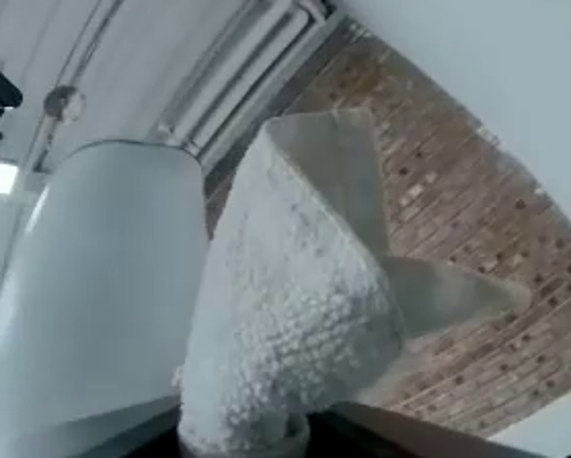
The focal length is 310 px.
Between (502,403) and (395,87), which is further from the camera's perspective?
(395,87)

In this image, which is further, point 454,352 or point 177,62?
point 177,62

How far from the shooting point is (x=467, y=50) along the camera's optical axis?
91.6cm

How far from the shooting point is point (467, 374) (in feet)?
4.217

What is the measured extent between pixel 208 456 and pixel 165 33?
6.651 ft

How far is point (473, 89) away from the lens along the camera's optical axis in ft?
3.716

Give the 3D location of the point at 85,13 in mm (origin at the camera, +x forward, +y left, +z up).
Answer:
(1199, 970, 1104)

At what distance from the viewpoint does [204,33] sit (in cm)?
170.7

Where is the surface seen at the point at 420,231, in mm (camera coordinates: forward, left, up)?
(1466, -653, -6)

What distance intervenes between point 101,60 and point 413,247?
193.8cm

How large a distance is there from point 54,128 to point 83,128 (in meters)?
0.183

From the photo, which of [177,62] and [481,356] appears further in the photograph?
[177,62]

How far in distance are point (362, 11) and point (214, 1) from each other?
2.758 ft

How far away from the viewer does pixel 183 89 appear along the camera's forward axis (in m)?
1.937

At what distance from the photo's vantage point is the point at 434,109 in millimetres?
1449

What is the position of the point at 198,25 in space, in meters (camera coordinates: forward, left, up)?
(1.638, 0.496, 1.228)

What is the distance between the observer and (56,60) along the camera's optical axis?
128.3 centimetres

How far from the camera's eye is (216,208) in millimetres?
2137

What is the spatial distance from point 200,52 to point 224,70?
41.9cm

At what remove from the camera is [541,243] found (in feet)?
3.858

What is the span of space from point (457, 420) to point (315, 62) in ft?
6.950
